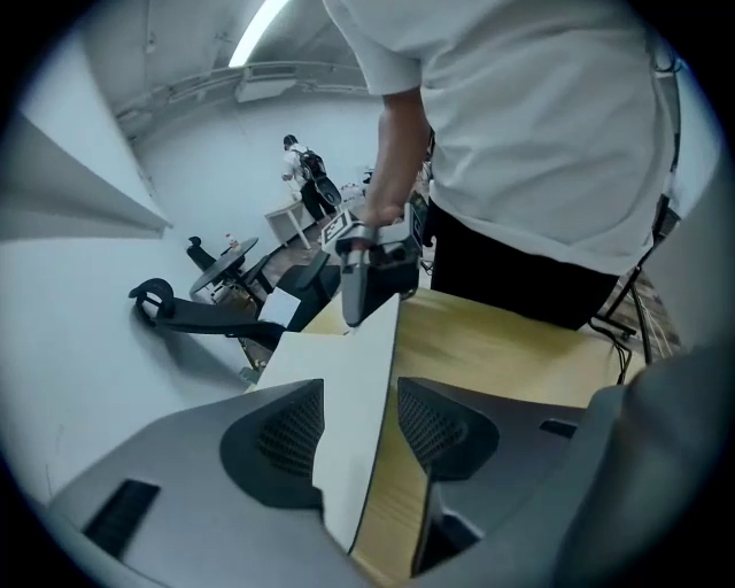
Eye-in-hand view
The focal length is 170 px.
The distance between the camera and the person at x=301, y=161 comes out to 192.9 cm.
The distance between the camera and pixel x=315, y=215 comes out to 240.7 cm.
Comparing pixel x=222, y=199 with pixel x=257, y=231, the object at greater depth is pixel x=257, y=231.
